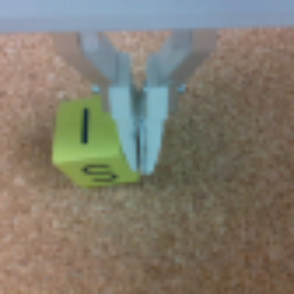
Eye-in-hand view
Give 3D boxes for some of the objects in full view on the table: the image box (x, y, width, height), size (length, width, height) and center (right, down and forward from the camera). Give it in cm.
yellow-green letter cube: [52, 94, 88, 95], [3.5, 3.1, 4.9], [-2.4, 0.1, 18.6] cm

